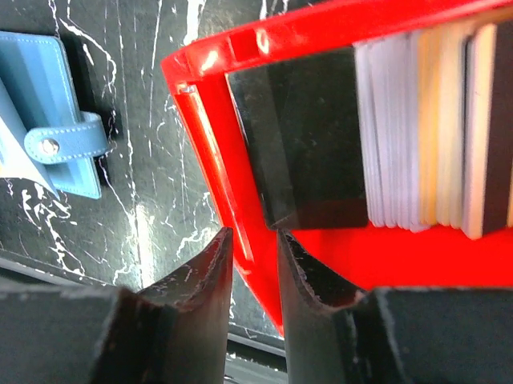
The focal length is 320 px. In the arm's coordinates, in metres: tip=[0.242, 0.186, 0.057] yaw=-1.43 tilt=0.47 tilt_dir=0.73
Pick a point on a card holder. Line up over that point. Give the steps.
Card holder: at (62, 138)
Spot straight below the gripper: (270, 208)
Gap right in the image: about -0.117 m
Gap up in the image: about 0.035 m
Image right, in the arm's axes = (cos(yaw), sin(yaw)) = (cos(-1.43), sin(-1.43)) = (0.140, -0.990)
Image up, in the arm's axes = (-sin(yaw), cos(yaw)) = (0.990, 0.140)
Move = gap right * image right + gap up * image up = -0.117 * (0.140, -0.990) + 0.035 * (0.990, 0.140) = (0.018, 0.121) m
Goal = tip + move = (0.242, 0.186) + (0.018, 0.121) = (0.260, 0.307) m
Length of the move = sqrt(0.018^2 + 0.121^2) = 0.122 m
Lined up to begin with (within 0.02 m)? 0.122 >= 0.02, so no
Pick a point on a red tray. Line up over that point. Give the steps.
Red tray: at (371, 256)
Spot straight below the gripper: (270, 208)
Gap right in the image: about 0.055 m
Gap up in the image: about -0.012 m
Image right, in the arm's axes = (cos(yaw), sin(yaw)) = (cos(-1.43), sin(-1.43)) = (0.140, -0.990)
Image up, in the arm's axes = (-sin(yaw), cos(yaw)) = (0.990, 0.140)
Move = gap right * image right + gap up * image up = 0.055 * (0.140, -0.990) + (-0.012) * (0.990, 0.140) = (-0.004, -0.056) m
Goal = tip + move = (0.242, 0.186) + (-0.004, -0.056) = (0.238, 0.130) m
Length of the move = sqrt((-0.004)^2 + (-0.056)^2) = 0.056 m
Lined up to begin with (within 0.02 m)? 0.056 >= 0.02, so no
